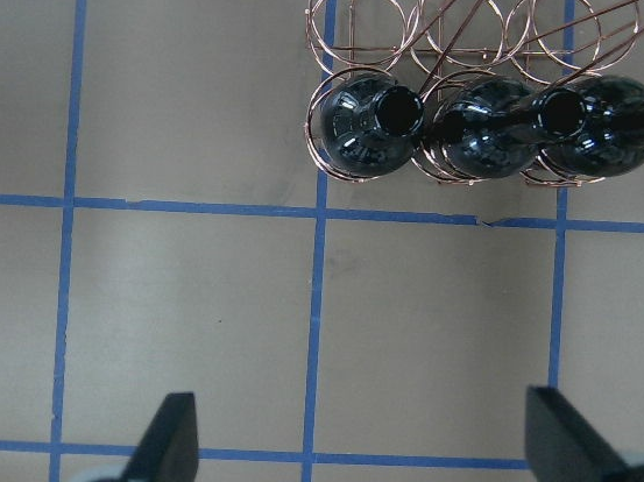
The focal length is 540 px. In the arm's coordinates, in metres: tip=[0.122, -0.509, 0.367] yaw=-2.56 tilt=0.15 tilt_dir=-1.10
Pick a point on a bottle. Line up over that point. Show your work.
Bottle: pixel (629, 120)
Spot straight below the gripper: (325, 283)
Gap right in the picture ~ 0.189 m
Gap up in the picture ~ 0.116 m
Picture right, in the arm's axes = (cos(yaw), sin(yaw)) = (cos(-2.56), sin(-2.56)) = (-0.836, -0.549)
Picture up, in the arm's axes = (-sin(yaw), cos(yaw)) = (0.549, -0.836)
Move = gap right * picture right + gap up * picture up = 0.189 * (-0.836, -0.549) + 0.116 * (0.549, -0.836) = (-0.094, -0.201) m
New position = tip + move = (0.122, -0.509) + (-0.094, -0.201) = (0.028, -0.710) m
Distance to move = sqrt((-0.094)**2 + (-0.201)**2) = 0.222 m
Lined up to begin with (within 0.02 m)? 0.222 >= 0.02, so no
